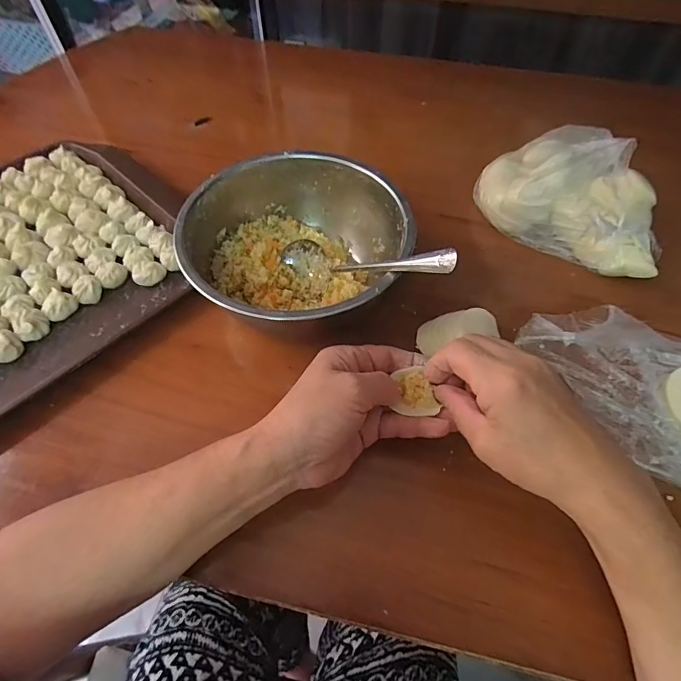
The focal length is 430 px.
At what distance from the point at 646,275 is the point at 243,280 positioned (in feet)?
1.235

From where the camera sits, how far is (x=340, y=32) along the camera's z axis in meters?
0.763

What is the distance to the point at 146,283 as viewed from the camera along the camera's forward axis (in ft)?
1.321

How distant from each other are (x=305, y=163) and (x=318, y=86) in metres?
0.525

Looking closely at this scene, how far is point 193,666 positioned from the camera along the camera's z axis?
18.64 inches

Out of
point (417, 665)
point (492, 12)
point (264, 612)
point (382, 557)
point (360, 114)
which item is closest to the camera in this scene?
point (382, 557)

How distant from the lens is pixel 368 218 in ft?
1.346

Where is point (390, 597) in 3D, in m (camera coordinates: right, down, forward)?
(0.032, 0.166, 0.277)

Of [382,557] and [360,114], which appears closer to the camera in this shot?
[382,557]

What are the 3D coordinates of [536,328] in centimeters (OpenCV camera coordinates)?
(15.9, -1.0, 34.7)

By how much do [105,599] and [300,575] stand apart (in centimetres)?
11.6

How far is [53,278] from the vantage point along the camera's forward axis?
0.395 m

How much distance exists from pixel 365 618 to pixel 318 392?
0.148 meters

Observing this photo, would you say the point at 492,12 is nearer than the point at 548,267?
No

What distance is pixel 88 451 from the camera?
1.086ft

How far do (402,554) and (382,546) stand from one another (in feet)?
0.048

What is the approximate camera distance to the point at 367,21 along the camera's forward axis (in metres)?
0.742

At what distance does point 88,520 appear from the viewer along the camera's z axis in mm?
249

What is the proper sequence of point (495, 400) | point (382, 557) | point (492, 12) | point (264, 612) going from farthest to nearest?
1. point (492, 12)
2. point (264, 612)
3. point (382, 557)
4. point (495, 400)

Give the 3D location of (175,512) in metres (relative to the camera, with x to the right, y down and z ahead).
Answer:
(-0.096, 0.100, 0.249)

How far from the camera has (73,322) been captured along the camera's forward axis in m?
0.386

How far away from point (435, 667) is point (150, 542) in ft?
1.367

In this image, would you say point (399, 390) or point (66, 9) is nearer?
point (399, 390)
